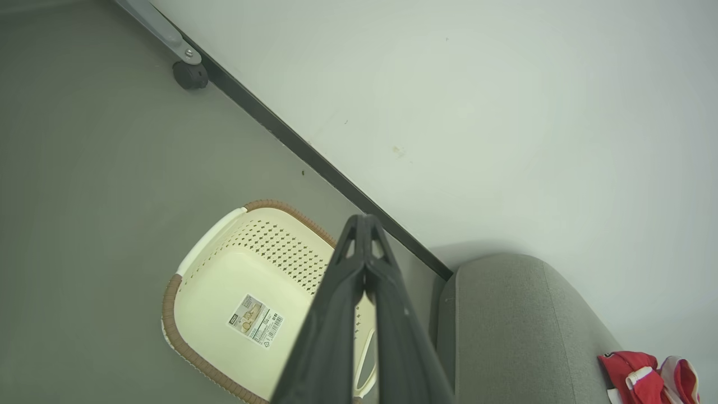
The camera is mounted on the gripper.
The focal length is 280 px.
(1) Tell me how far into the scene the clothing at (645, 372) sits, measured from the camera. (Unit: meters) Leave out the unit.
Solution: 0.457
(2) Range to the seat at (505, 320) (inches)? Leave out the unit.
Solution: 23.2
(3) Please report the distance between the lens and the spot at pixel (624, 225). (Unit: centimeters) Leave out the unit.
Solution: 59.7
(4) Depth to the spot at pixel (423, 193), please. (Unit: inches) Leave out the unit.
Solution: 26.8
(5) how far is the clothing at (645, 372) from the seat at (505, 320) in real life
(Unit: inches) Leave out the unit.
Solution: 9.7
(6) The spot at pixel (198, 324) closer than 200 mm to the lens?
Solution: nope
